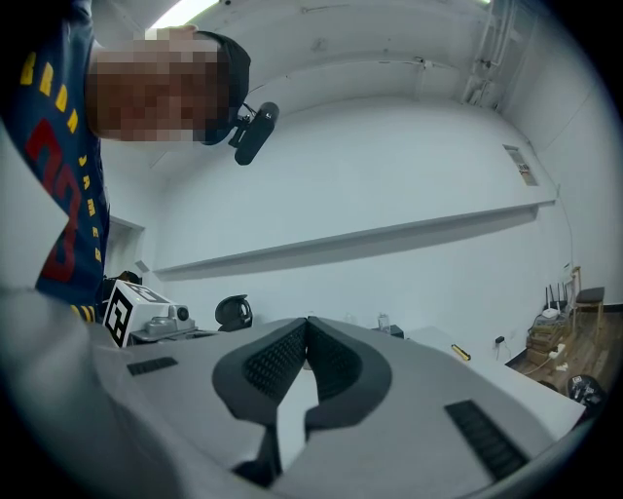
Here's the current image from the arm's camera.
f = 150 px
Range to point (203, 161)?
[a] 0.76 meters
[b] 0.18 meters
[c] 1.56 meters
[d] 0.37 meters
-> [c] 1.56 meters
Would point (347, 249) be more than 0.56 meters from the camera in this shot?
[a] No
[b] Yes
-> [b] Yes
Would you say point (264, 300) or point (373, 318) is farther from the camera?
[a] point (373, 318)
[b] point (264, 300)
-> [b] point (264, 300)
